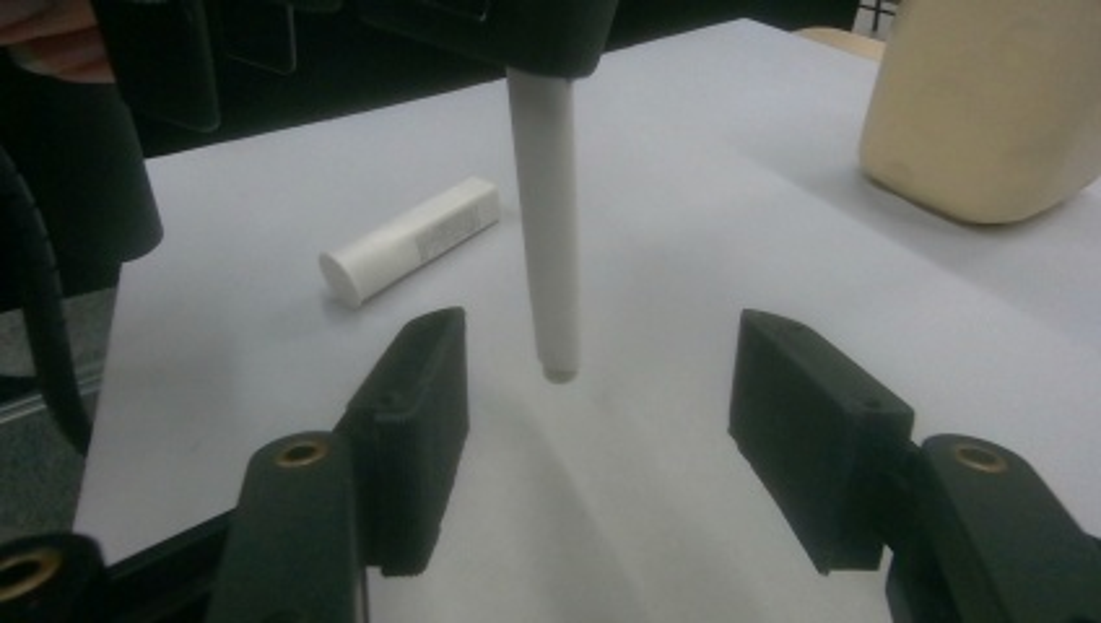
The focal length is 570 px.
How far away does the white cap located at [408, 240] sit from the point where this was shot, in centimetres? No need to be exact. It's 25 cm away.
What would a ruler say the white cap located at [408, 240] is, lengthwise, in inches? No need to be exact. It measures roughly 4 in.
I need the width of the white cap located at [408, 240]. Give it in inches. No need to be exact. About 1 in across.
